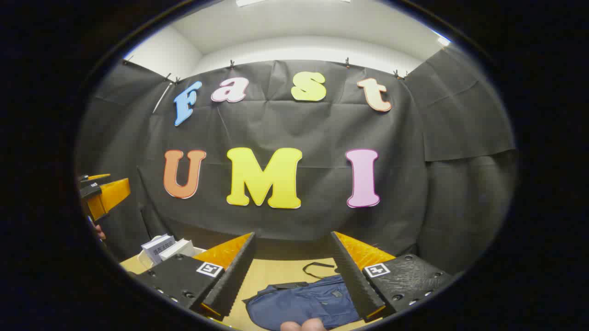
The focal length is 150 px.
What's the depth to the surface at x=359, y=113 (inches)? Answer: 26.2 inches
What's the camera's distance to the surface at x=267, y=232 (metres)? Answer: 0.631 metres
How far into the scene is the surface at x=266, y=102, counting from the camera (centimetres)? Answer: 70.5 centimetres
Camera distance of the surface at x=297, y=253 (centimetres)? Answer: 63.8 centimetres
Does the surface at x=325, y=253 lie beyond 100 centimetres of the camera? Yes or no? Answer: no
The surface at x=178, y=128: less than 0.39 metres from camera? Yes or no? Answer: no
